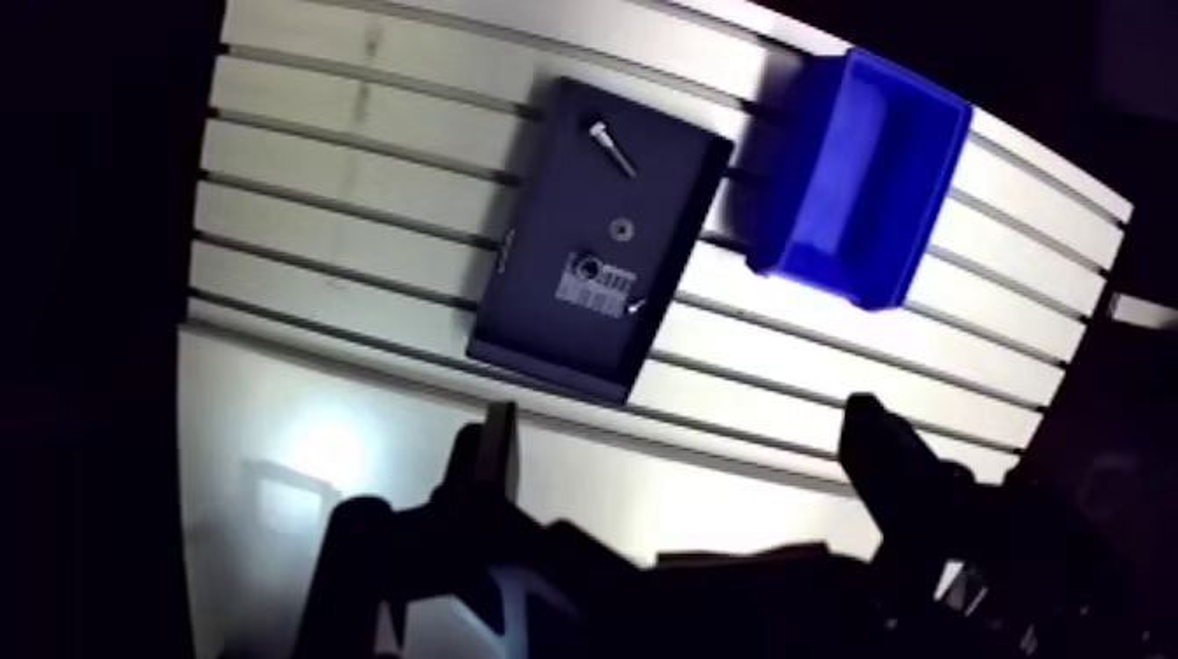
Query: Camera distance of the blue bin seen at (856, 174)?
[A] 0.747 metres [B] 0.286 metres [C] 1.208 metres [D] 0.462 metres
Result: D
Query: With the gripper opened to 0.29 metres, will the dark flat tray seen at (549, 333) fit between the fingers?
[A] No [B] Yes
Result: B
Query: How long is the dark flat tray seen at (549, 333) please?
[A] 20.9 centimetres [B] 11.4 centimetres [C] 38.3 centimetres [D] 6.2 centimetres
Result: A
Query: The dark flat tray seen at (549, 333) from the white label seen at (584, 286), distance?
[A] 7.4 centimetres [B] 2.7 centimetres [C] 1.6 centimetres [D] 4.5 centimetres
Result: D
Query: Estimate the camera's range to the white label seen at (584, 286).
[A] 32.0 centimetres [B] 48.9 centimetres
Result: B
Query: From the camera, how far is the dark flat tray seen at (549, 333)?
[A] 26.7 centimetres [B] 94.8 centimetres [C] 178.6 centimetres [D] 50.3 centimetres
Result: D
